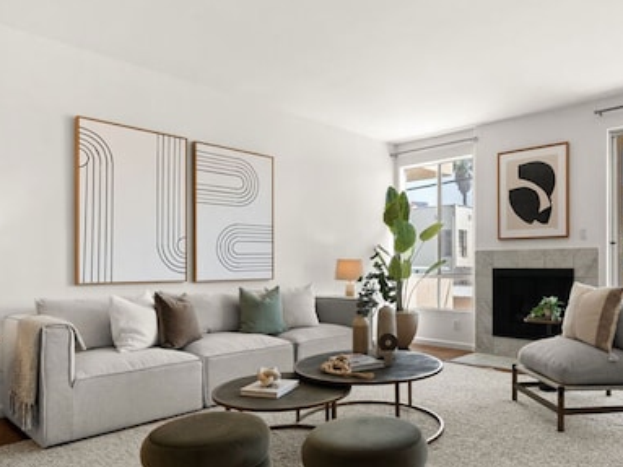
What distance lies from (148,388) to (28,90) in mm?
2257

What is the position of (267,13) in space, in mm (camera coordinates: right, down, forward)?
(-258, -1405, 3289)

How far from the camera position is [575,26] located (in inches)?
124

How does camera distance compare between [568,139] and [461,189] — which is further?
[461,189]

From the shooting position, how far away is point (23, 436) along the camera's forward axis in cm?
318

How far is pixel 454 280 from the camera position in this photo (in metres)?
5.92

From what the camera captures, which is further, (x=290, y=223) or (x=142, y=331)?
(x=290, y=223)

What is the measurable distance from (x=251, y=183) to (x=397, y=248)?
5.18 ft

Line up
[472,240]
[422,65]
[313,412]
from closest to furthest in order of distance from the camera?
[313,412] < [422,65] < [472,240]

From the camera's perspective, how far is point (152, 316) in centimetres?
372

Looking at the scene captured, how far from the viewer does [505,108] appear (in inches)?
193

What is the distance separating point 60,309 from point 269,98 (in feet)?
8.59

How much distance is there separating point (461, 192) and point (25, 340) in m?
4.64

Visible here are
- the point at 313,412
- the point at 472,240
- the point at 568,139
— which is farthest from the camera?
the point at 472,240

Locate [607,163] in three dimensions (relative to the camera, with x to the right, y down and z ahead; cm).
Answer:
(288, -69, 443)

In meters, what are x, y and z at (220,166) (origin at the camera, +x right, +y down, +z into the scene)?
(-0.81, -0.61, 4.75)

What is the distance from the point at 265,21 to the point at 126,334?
231 centimetres

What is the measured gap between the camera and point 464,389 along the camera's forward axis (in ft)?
12.2

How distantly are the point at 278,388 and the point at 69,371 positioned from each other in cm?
128

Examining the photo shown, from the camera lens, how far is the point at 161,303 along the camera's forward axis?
3780 millimetres

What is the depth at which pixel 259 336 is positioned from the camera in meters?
4.08

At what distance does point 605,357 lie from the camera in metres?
2.77

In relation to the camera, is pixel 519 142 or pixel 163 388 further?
pixel 519 142
